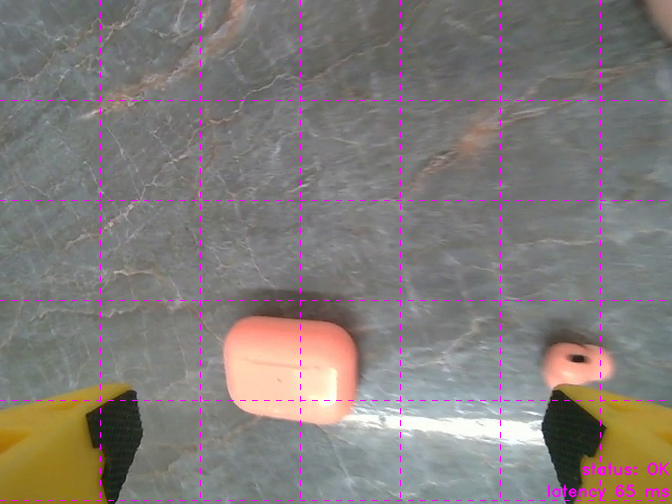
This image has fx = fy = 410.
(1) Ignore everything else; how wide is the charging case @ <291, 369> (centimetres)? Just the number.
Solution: 5.9
